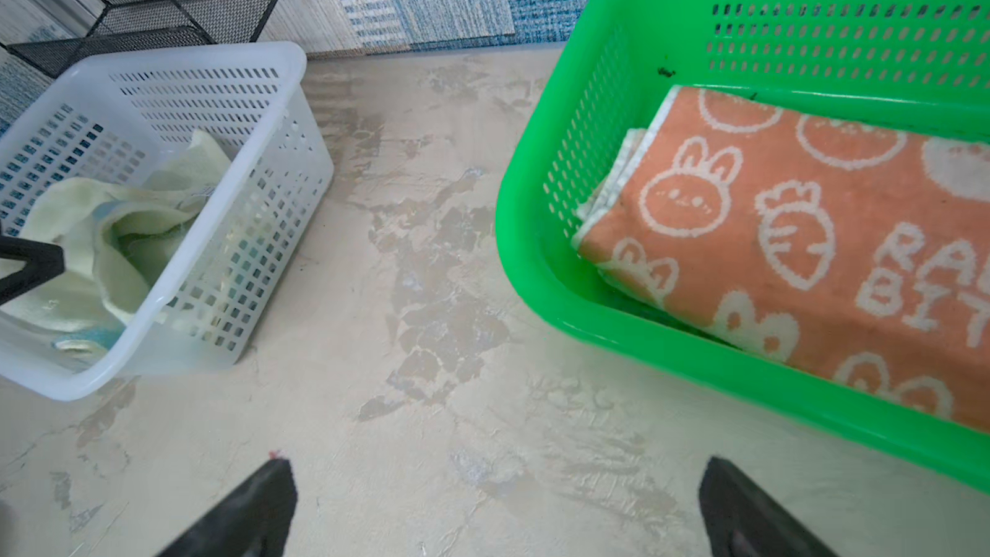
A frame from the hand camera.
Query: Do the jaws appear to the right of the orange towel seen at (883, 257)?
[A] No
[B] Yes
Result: A
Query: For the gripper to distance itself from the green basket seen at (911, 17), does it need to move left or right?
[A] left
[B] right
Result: A
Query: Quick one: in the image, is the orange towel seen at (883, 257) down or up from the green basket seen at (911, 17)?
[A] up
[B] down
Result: B
